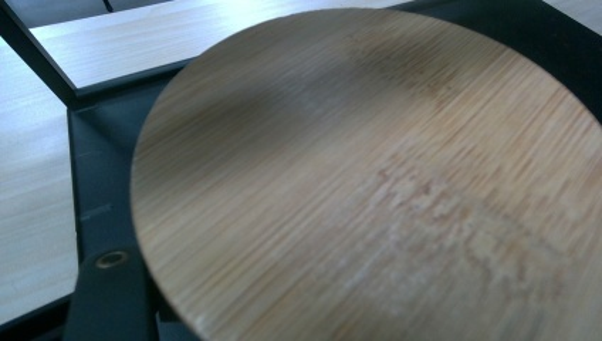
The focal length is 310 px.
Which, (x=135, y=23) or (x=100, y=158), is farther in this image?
(x=135, y=23)

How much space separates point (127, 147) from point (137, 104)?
0.035m

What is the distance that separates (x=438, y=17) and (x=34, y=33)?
34.7 cm

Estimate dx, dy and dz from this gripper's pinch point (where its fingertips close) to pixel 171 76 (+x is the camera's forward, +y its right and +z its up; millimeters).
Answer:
(101, -100, 72)

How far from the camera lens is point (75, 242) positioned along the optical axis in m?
0.158

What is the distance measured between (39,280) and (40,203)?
45 mm

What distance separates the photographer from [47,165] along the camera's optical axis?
183 millimetres

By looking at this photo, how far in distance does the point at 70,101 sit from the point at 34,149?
37 mm

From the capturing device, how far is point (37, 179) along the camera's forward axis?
0.178m

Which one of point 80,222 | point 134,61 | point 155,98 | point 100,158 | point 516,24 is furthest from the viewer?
point 516,24

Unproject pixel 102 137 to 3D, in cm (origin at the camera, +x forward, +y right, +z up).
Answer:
(18.3, -11.8, 2.0)

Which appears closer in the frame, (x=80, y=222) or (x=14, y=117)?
(x=80, y=222)

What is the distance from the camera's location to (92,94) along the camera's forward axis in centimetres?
19.6

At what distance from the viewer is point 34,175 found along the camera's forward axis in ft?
0.588

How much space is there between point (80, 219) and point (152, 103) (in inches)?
3.29

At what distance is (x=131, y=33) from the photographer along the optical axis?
0.262 metres

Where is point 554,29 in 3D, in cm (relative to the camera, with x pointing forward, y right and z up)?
(25.8, 21.5, 11.9)

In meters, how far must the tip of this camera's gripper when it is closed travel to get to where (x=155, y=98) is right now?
0.148

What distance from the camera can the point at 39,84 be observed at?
0.723 feet

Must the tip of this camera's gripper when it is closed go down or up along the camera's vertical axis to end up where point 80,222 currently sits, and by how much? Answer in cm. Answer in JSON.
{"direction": "down", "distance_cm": 2.0}

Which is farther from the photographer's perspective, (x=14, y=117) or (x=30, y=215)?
(x=14, y=117)

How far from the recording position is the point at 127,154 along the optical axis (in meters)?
0.176

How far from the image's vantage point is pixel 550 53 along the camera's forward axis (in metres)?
0.241

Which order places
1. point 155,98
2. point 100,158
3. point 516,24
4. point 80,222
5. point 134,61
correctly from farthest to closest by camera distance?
point 516,24 > point 134,61 > point 155,98 > point 100,158 > point 80,222

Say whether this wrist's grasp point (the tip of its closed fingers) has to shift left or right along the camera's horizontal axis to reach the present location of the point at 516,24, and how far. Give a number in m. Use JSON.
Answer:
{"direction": "right", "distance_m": 0.176}

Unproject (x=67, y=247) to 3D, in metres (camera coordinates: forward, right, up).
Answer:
(0.156, -0.119, -0.040)
